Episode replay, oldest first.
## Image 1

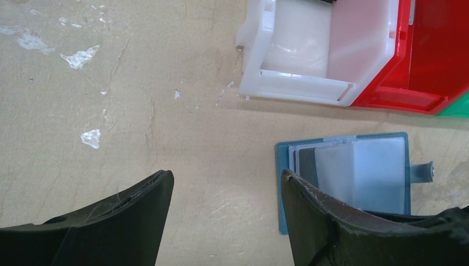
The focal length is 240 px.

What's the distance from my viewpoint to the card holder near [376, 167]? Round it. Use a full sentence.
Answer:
In camera coordinates, the card holder near [376, 167] has a depth of 28 cm.
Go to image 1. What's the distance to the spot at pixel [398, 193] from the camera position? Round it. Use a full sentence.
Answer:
The spot at pixel [398, 193] sits 28 cm from the camera.
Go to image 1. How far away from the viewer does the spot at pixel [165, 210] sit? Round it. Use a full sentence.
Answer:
The depth at the spot at pixel [165, 210] is 13 cm.
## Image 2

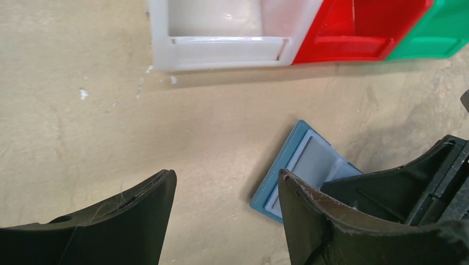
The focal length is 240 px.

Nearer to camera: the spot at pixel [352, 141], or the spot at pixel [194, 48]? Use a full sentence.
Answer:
Checking the spot at pixel [352, 141] against the spot at pixel [194, 48], the one with less depth is the spot at pixel [194, 48].
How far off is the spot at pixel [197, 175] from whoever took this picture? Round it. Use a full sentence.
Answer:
In camera coordinates, the spot at pixel [197, 175] has a depth of 23 cm.
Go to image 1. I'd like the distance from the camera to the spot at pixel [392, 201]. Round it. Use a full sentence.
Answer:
The spot at pixel [392, 201] sits 28 cm from the camera.
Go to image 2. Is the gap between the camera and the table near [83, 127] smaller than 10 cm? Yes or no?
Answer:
No.
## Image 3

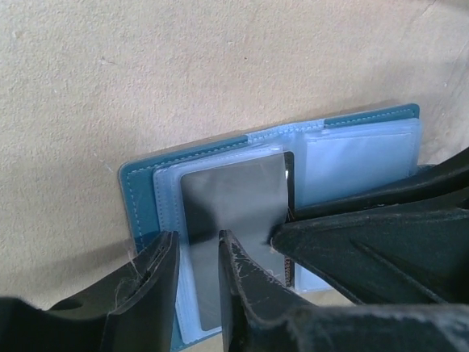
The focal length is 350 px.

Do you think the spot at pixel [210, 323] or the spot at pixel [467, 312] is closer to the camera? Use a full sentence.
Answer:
Measured from the camera, the closer of the spot at pixel [210, 323] and the spot at pixel [467, 312] is the spot at pixel [467, 312].
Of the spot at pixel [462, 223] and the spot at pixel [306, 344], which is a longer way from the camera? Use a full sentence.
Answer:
Between the spot at pixel [462, 223] and the spot at pixel [306, 344], the more distant from the lens is the spot at pixel [462, 223].
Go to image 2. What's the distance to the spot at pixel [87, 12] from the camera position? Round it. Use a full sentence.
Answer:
The distance between the lens and the spot at pixel [87, 12] is 18 cm.
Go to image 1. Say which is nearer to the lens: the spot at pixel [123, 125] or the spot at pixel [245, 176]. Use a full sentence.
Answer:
Of the two, the spot at pixel [123, 125] and the spot at pixel [245, 176], the one nearest the camera is the spot at pixel [123, 125].
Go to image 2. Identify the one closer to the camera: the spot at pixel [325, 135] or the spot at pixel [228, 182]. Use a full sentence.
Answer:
For the spot at pixel [325, 135] versus the spot at pixel [228, 182], closer to the camera is the spot at pixel [228, 182].
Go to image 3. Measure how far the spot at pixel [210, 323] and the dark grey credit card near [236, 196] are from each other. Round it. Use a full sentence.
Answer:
distance from the spot at pixel [210, 323] to the dark grey credit card near [236, 196] is roughly 7 cm
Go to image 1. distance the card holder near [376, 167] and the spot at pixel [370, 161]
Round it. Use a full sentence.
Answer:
A string stretched from the card holder near [376, 167] to the spot at pixel [370, 161] would measure 1 cm.
